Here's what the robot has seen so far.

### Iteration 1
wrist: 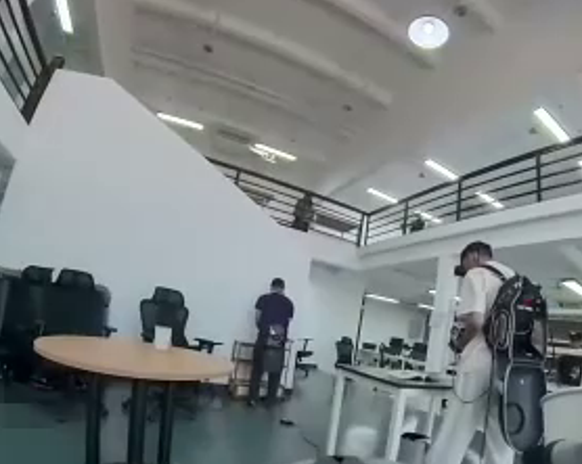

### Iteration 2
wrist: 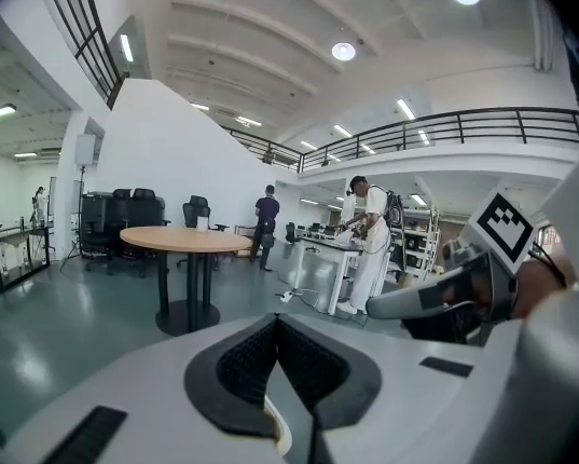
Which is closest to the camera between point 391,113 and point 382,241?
point 382,241
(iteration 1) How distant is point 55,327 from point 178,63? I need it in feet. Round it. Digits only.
20
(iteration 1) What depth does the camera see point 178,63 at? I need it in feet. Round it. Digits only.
22
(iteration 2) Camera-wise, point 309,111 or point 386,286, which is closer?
point 386,286
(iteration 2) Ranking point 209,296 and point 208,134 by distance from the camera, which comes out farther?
point 208,134
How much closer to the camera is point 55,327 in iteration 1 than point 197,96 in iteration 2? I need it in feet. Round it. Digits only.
9
